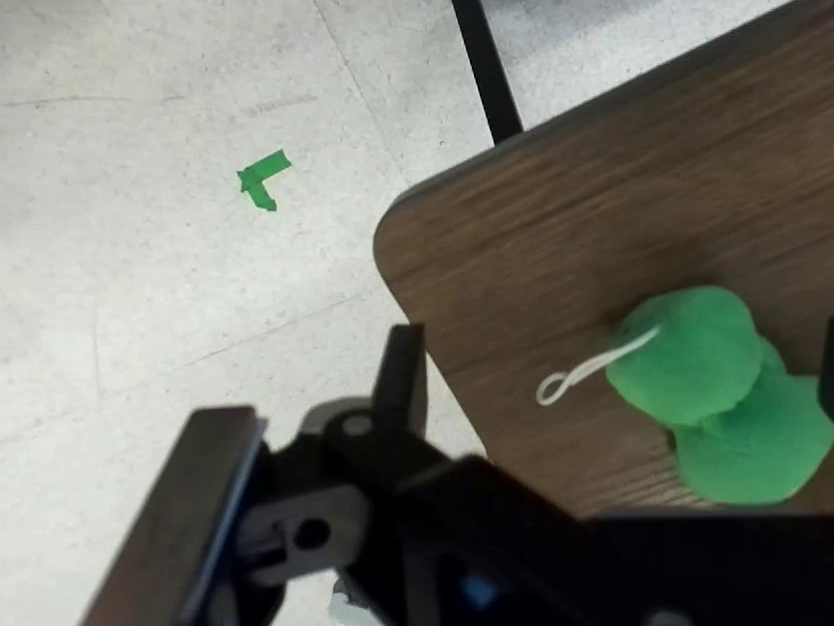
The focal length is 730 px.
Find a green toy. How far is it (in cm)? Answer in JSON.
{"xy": [696, 369], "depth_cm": 16.2}
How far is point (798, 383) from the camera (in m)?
0.180
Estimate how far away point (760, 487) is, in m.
0.174
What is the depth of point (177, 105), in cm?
88.2
